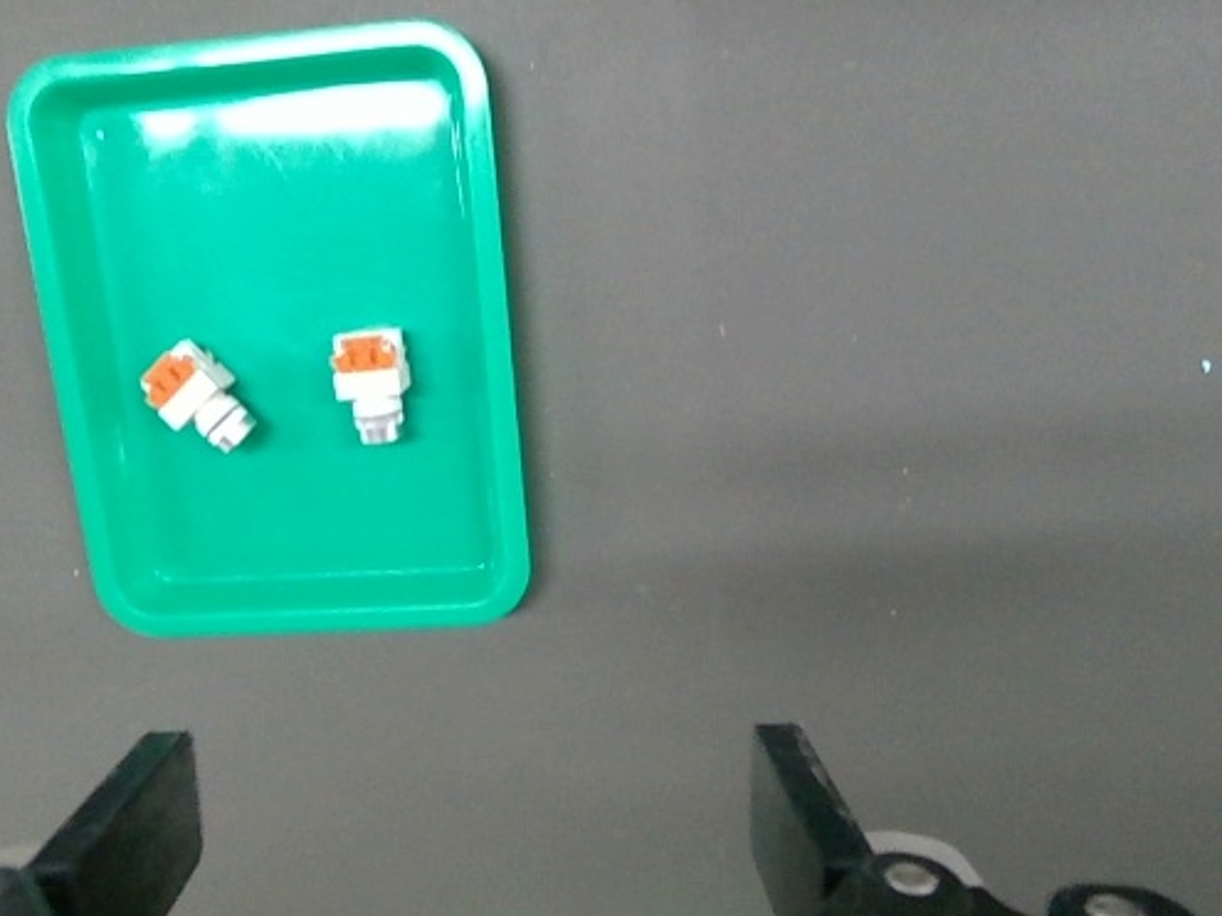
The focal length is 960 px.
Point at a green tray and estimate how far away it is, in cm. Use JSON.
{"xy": [253, 198], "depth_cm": 54.0}
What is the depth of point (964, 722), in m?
0.575
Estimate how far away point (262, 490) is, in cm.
57.9
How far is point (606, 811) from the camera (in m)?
0.610
